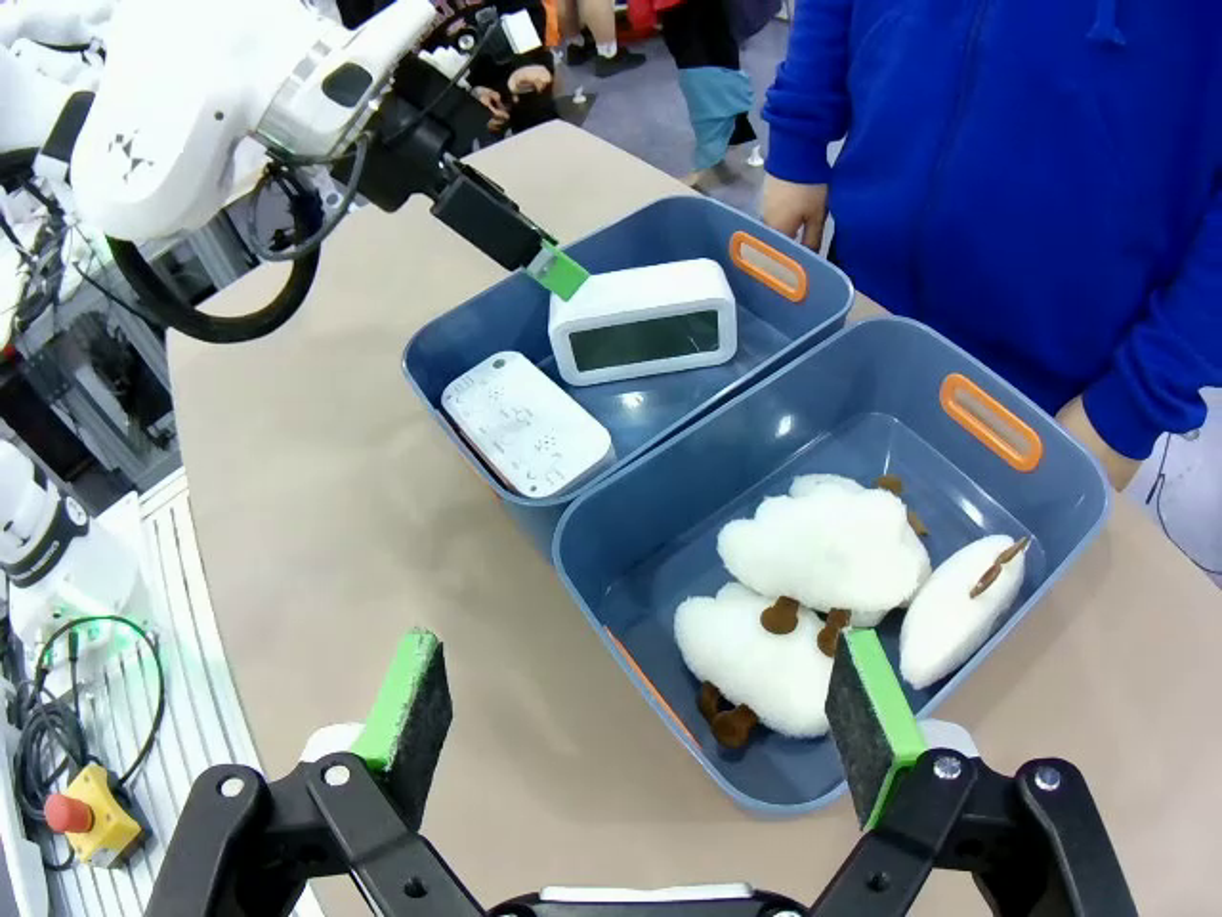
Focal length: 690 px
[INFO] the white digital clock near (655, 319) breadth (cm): 8.0
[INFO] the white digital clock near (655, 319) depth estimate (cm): 47.9
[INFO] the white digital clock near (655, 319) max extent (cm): 13.1
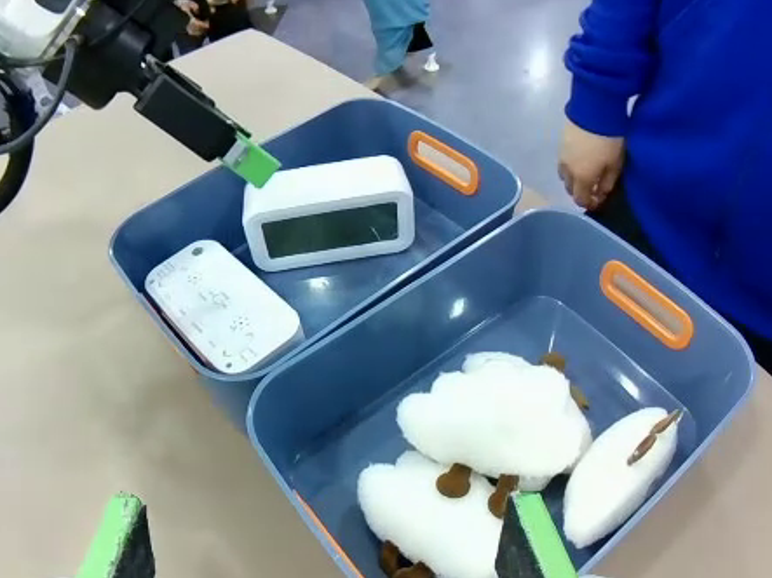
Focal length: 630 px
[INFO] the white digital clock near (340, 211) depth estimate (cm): 47.8
